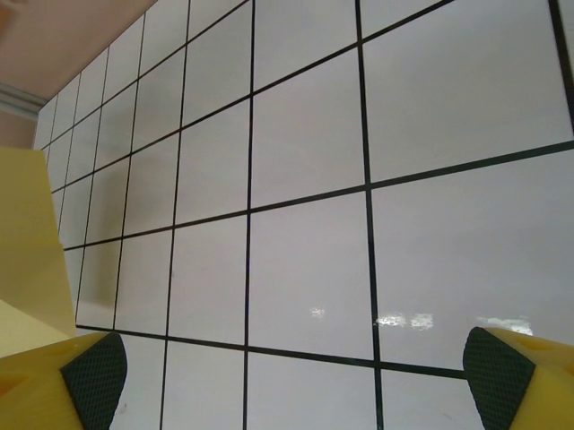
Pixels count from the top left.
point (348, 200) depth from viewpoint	21.9cm.
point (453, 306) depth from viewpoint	17.2cm.
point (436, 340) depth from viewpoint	17.4cm.
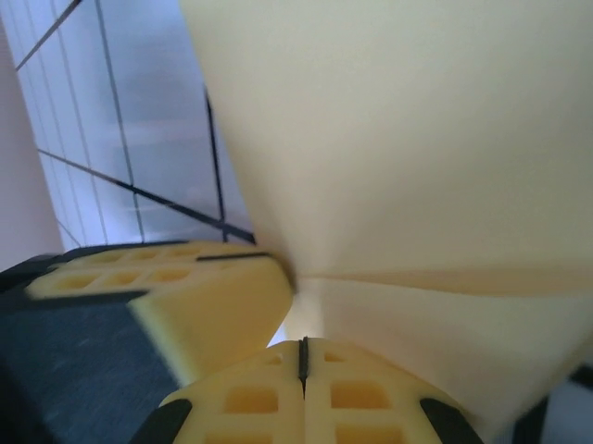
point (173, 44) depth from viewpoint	12.6cm.
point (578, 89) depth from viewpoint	4.6cm.
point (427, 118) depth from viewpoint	6.3cm.
